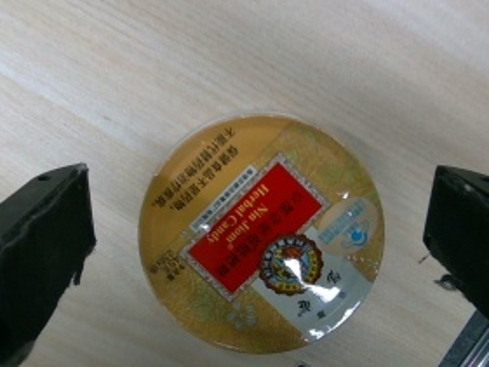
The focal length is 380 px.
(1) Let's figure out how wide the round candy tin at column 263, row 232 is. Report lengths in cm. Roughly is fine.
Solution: 7
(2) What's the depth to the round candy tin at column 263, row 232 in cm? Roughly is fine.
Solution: 11
